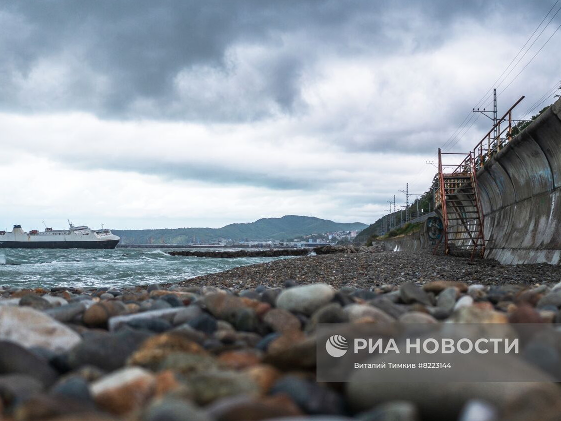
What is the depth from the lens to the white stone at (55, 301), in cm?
382.4
